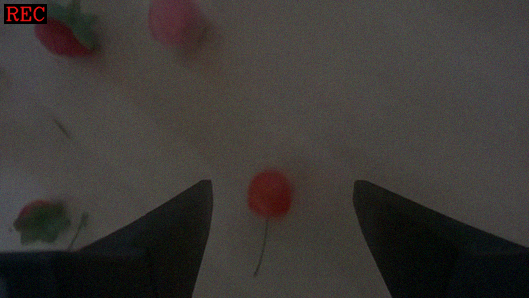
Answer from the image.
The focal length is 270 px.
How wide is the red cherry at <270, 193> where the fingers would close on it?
Around 2.4 cm across.
